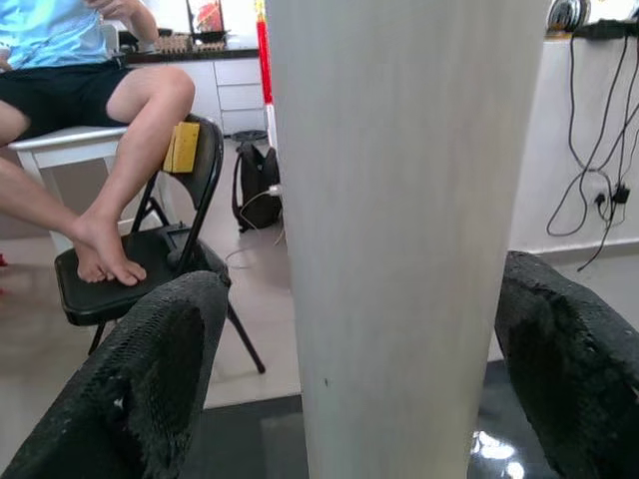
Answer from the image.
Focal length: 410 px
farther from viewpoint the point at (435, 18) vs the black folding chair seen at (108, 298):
The black folding chair seen at (108, 298).
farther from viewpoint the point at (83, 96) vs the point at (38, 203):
The point at (83, 96).
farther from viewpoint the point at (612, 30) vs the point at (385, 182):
The point at (612, 30).
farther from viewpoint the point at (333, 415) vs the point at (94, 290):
The point at (94, 290).
